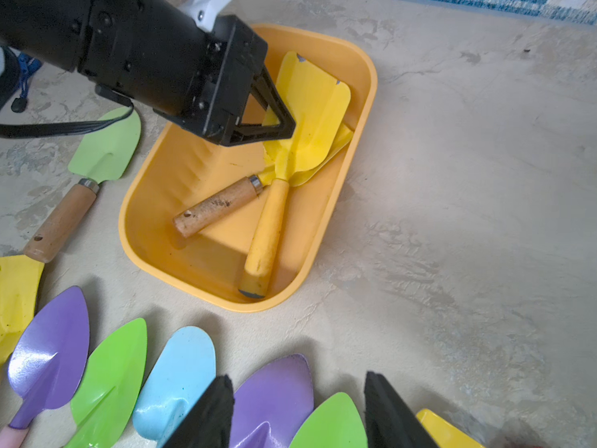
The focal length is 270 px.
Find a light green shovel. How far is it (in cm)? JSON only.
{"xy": [107, 147], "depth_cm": 32.8}
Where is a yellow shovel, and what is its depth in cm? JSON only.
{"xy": [315, 97], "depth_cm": 25.6}
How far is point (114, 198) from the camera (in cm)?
30.8
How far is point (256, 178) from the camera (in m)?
0.28
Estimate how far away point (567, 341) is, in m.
0.23
